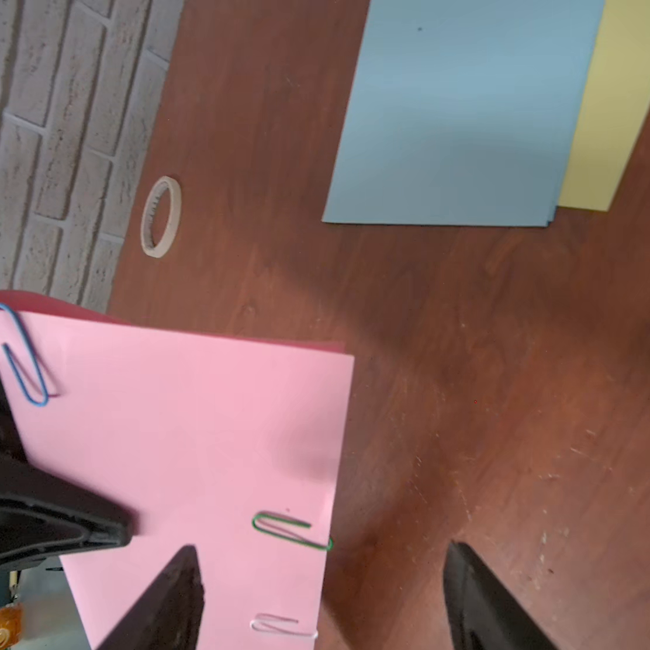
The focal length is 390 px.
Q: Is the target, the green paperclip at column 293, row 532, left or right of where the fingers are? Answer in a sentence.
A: Aligning the TCP with the green paperclip at column 293, row 532 requires a shift to the left.
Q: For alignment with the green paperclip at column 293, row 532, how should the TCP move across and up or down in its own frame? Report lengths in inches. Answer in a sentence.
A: The in-plane displacement from the gripper axis to the green paperclip at column 293, row 532 amounts to 0.5 inches to the left and 1.3 inches down.
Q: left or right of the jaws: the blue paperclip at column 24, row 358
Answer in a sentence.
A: From the hand's current position, the blue paperclip at column 24, row 358 is to the left.
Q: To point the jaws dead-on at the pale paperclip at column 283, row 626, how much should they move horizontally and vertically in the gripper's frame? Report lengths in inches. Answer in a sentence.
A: The in-plane displacement from the gripper axis to the pale paperclip at column 283, row 626 amounts to 0.7 inches to the left and 3.4 inches down.
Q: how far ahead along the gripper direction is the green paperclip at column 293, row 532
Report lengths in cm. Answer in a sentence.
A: The remaining forward travel before the fingers are even with the green paperclip at column 293, row 532 is 3.6 centimetres.
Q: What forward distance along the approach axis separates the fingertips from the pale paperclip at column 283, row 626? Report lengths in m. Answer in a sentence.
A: The forward offset of the pale paperclip at column 283, row 626 from the gripper's fingertips along the approach axis is 0.037 metres.
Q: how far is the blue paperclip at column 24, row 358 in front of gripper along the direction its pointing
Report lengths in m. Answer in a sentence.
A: In the pointing direction, the distance still to close between the jaws and the blue paperclip at column 24, row 358 is 0.046 metres.
